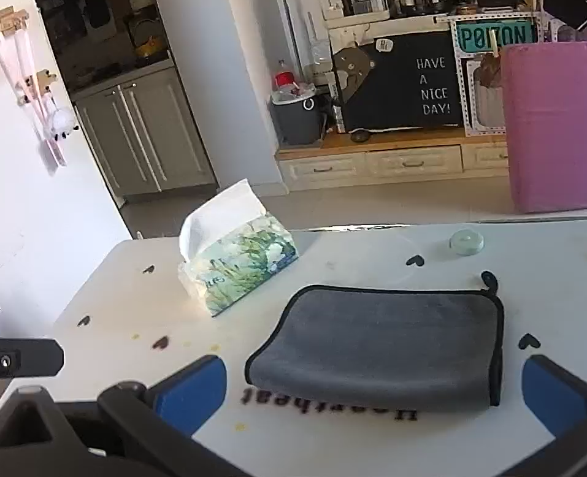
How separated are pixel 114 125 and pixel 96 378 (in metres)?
2.41

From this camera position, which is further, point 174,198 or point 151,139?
point 174,198

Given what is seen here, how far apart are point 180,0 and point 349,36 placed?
2.895 feet

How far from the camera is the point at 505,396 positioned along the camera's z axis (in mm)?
421

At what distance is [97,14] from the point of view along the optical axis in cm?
275.9

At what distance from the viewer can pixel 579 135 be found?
5.059 ft

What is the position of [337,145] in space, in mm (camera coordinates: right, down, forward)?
(220, -478, 2314)

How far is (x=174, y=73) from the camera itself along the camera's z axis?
2.34m

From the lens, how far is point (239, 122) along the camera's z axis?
238.5 centimetres

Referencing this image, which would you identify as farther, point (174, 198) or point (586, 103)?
point (174, 198)

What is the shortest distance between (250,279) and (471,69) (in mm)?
1605

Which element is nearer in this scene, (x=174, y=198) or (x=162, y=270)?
(x=162, y=270)

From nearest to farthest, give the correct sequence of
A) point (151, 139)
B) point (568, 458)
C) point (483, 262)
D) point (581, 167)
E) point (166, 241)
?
point (568, 458) < point (483, 262) < point (166, 241) < point (581, 167) < point (151, 139)

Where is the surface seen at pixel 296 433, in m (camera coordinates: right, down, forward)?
(-0.003, 0.213, 0.470)

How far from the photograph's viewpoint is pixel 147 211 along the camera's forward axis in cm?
292.5

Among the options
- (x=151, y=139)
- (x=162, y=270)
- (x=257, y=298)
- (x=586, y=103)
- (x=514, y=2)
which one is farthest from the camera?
(x=151, y=139)

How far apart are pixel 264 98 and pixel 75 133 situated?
4.007ft

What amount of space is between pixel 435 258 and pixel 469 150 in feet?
5.21

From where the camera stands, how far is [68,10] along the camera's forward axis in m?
2.78

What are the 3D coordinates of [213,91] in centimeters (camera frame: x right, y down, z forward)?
(-44.5, -76.9, 231.6)

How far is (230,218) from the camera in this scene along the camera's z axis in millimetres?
701

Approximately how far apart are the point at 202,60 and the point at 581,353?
7.334ft

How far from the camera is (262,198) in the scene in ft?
8.49
